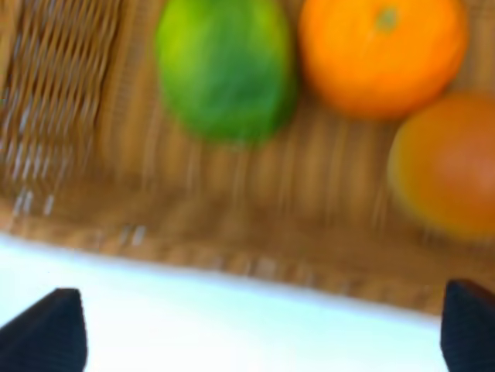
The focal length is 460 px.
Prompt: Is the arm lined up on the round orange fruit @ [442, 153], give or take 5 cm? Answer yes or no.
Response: No.

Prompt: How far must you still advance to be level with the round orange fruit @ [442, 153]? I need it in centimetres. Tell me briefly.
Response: 10.2 cm or so.

